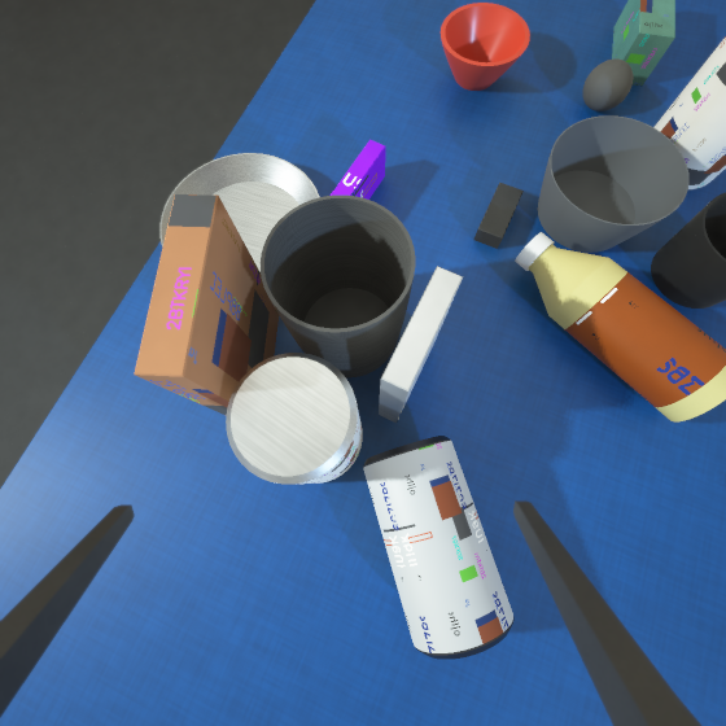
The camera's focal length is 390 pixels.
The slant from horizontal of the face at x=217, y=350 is 90 degrees.
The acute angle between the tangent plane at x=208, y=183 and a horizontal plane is 45 degrees.
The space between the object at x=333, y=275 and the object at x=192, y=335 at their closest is 0.7 in.
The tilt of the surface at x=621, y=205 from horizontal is 0 degrees.
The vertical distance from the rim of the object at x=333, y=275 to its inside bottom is 4.5 in.
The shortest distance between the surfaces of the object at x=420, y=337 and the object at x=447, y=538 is 0.9 in.
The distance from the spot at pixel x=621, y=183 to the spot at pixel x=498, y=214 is 5.1 in.
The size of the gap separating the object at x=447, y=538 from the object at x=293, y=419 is 0.3 in.
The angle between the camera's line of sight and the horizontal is 73 degrees.
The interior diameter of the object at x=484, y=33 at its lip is 3.1 in.
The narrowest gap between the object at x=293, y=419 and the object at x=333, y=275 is 0.5 in.
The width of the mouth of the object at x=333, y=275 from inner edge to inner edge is 3.5 in.
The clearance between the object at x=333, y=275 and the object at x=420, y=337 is 0.3 in.
